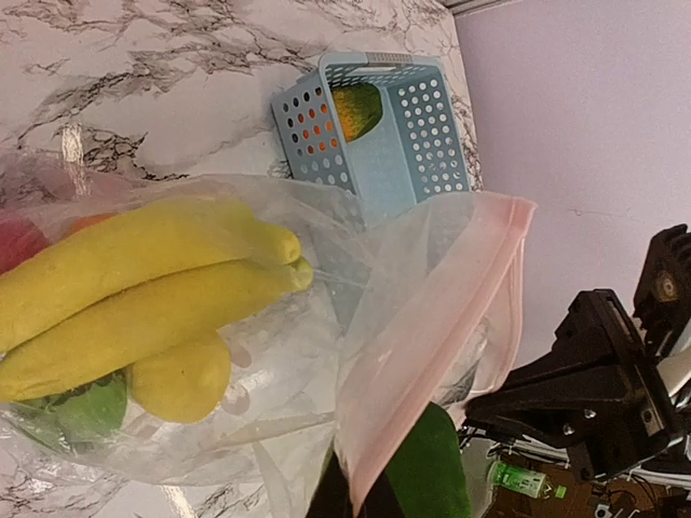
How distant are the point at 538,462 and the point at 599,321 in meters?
0.799

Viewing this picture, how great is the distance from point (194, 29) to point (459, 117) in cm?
48.3

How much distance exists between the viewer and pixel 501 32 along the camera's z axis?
1.899ft

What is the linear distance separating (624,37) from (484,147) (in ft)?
1.205

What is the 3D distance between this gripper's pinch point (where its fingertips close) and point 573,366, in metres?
0.119

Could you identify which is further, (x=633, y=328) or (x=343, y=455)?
(x=633, y=328)

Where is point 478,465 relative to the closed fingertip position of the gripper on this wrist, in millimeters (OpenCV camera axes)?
(295, 415, 641)

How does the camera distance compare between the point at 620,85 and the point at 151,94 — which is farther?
the point at 620,85

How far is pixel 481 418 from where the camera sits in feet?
0.532

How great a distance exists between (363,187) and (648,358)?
0.337m

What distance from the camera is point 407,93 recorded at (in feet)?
1.386

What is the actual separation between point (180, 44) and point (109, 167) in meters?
0.123

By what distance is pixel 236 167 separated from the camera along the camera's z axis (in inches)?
11.68

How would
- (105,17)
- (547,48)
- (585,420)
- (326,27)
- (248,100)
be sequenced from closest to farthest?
(585,420)
(105,17)
(248,100)
(326,27)
(547,48)

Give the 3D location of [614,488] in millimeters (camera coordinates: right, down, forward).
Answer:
(657, 556, 631)

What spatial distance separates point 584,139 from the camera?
54.3 cm

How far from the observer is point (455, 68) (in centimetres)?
58.9

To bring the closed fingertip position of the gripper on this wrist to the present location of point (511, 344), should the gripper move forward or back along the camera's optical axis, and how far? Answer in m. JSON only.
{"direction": "forward", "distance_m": 0.050}

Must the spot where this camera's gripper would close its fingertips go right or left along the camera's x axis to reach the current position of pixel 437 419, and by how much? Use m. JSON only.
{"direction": "right", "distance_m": 0.032}

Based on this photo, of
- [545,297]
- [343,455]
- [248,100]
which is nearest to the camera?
[343,455]

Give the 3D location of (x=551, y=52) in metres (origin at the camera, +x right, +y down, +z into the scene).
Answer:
(0.372, -0.400, 0.532)

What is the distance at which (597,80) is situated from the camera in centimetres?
49.4

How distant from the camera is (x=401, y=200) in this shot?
1.528 ft

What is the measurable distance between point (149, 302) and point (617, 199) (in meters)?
0.701

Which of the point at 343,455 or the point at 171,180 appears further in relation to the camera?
the point at 171,180

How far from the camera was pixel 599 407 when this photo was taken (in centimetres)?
13.6

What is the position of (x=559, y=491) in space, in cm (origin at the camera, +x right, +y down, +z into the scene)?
(49.7, 54.0, 66.1)
